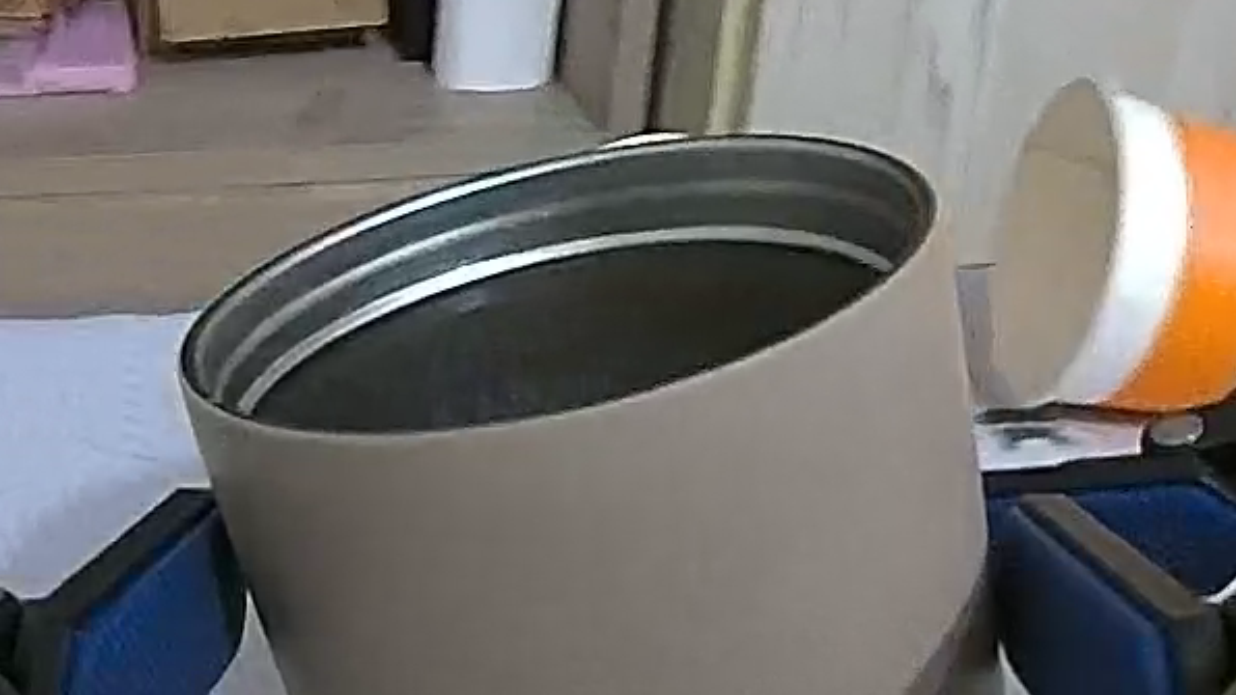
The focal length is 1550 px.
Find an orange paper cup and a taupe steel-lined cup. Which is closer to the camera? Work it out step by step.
Orange paper cup: pixel (1160, 239), depth ≈ 33.4 cm
Taupe steel-lined cup: pixel (594, 474), depth ≈ 10.9 cm
Compare the depths: 10.9 < 33.4
Closer: taupe steel-lined cup
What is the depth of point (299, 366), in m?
0.158
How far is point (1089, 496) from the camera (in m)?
0.174
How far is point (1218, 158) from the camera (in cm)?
35.0
